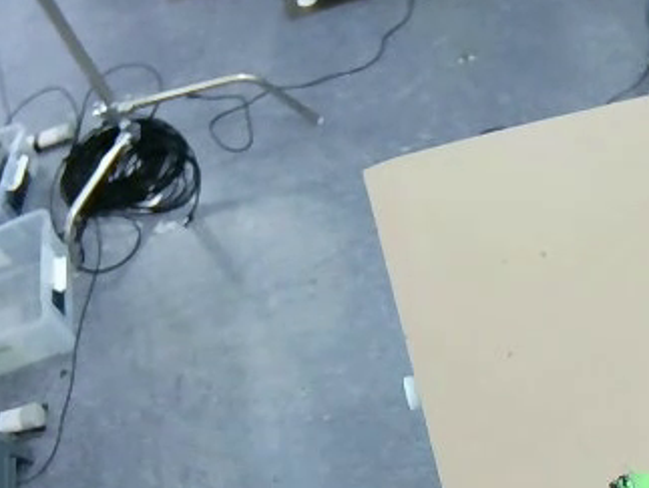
Prompt: What distance separates pixel column 330, row 332 from pixel column 563, row 402? In m, please.
Response: 1.1 m.

Prompt: I want to know how far pixel column 61, row 163 is from the camera. In m, please.
Response: 2.2 m.

Prompt: Kindly provide the distance between pixel column 428, row 484 and pixel column 107, row 39. In m, please.
Response: 1.9 m.

Prompt: Can you estimate how far pixel column 567, row 185 is from pixel column 41, row 41? In m, please.
Response: 2.5 m.

Prompt: For pixel column 428, row 484 and pixel column 107, row 39, which is farther from the camera?
Response: Pixel column 107, row 39.

Prompt: How far away from the viewer does pixel column 563, row 402 sit? In m, please.
Response: 0.5 m.

